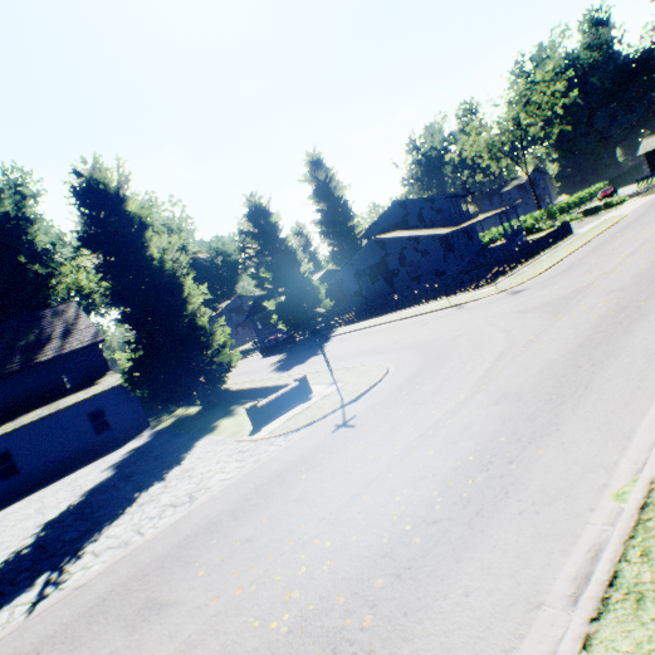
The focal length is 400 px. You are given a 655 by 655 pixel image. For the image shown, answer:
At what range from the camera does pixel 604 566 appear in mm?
4249

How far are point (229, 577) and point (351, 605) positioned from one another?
266 centimetres

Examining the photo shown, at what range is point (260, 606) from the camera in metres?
5.86

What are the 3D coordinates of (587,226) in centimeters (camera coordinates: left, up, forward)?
(-2295, 884, 3579)

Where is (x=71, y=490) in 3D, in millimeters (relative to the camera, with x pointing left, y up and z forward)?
(11551, -7375, 17939)

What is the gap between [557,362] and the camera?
1012 cm

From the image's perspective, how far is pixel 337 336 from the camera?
33350mm

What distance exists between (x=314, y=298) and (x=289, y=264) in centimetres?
429

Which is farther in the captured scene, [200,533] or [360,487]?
[200,533]

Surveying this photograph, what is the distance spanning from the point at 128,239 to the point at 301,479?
1822 centimetres

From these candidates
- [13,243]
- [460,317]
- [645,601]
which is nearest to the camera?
[645,601]

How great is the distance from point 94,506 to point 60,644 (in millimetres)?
8193

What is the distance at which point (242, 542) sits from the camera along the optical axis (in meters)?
7.78

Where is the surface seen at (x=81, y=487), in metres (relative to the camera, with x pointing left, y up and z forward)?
(11.05, -7.17, 17.87)

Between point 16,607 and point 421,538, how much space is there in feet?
30.6

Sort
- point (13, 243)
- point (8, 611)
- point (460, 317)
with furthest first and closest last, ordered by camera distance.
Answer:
point (13, 243) → point (460, 317) → point (8, 611)

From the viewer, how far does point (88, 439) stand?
24752 mm

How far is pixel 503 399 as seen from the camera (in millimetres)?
9335

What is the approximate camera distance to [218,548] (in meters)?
7.91

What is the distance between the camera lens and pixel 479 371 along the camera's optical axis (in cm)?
1169

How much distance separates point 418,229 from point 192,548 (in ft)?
134

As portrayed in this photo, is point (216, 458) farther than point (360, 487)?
Yes

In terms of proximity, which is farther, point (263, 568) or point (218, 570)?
point (218, 570)
